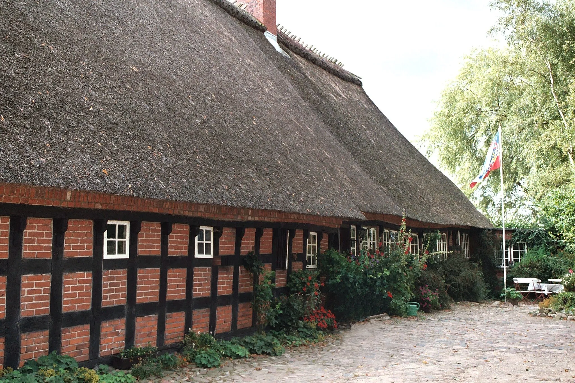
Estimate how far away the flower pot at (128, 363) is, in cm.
648.0
